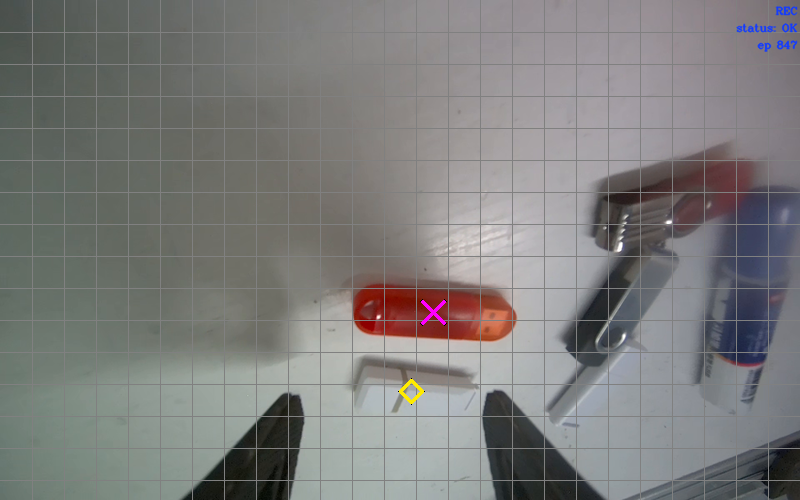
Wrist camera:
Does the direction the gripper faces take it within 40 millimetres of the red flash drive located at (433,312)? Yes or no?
Yes
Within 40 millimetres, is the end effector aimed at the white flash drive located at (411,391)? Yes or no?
Yes
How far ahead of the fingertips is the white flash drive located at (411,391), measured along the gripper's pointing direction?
19 millimetres
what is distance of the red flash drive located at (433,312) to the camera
102 millimetres
